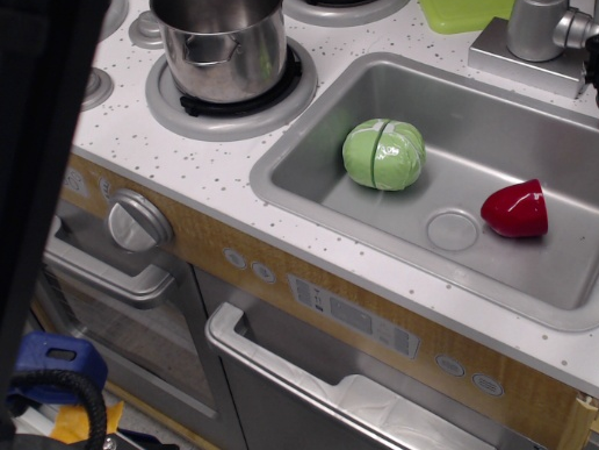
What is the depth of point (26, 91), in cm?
14.4
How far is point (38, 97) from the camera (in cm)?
14.6
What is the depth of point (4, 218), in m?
0.155
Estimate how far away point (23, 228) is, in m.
0.160
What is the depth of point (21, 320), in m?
0.172
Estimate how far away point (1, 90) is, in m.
0.140
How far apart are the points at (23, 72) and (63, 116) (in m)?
0.014
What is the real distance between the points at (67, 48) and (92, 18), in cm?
0.8
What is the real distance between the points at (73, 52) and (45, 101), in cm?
1.2
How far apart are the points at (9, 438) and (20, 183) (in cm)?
8.0
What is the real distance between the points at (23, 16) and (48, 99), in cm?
1.9
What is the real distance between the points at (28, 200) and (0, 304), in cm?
2.8
